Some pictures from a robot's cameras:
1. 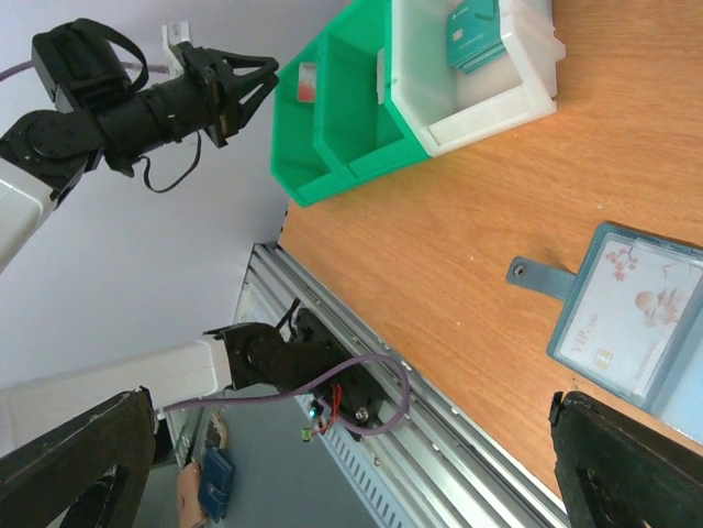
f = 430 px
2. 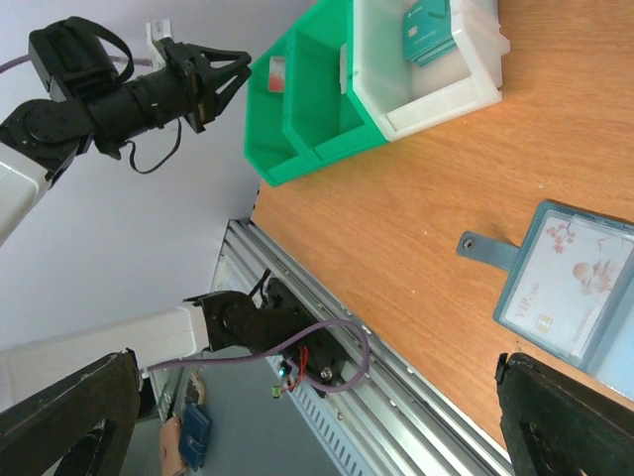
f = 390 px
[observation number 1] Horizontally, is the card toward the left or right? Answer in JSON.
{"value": "right"}
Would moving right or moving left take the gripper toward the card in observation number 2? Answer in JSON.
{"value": "right"}
